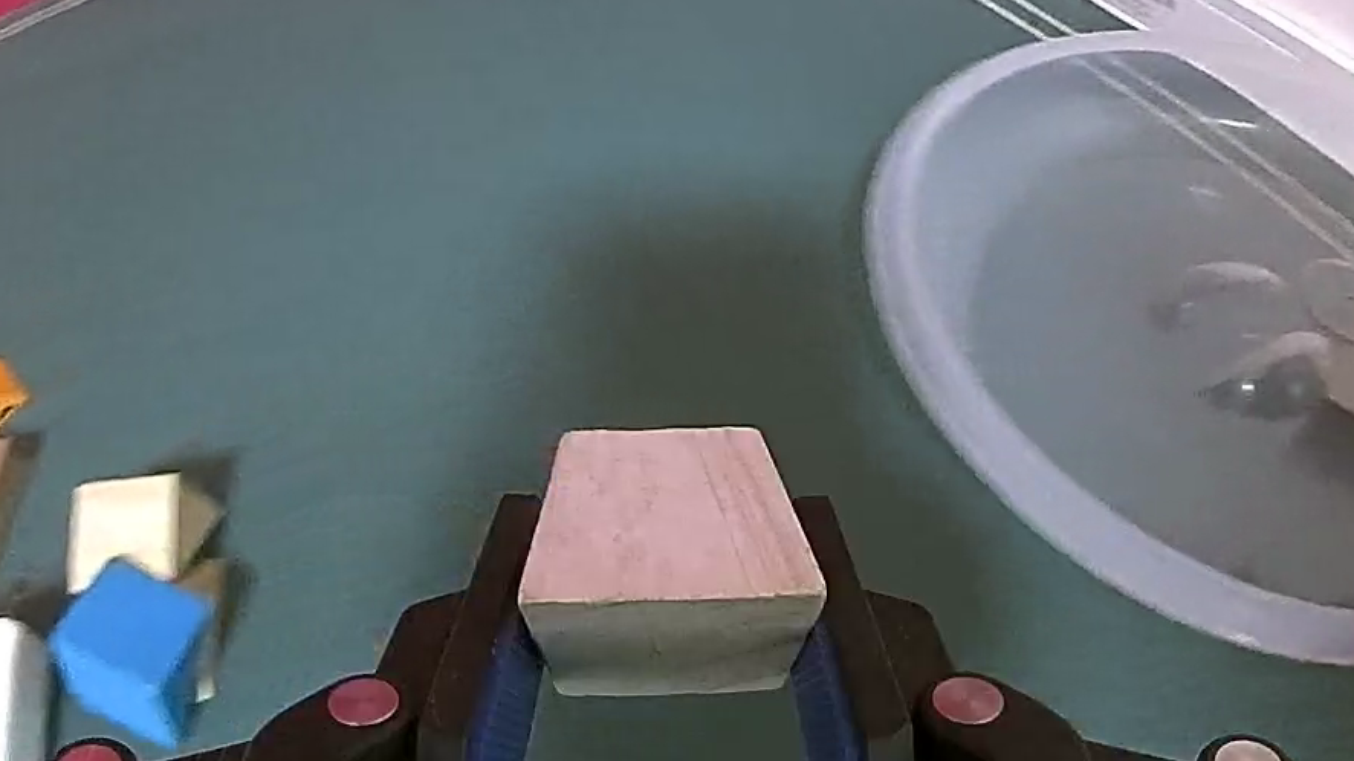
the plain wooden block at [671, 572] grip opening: 3 cm
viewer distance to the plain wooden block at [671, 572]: 9 cm
